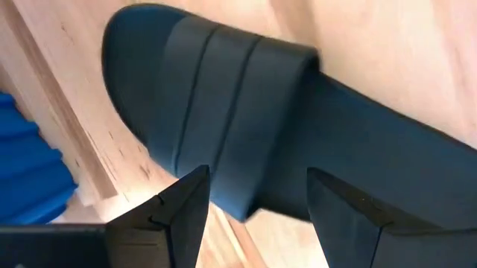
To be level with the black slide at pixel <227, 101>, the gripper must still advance 4 centimeters.
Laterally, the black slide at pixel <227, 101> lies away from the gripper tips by 2 centimeters to the left.
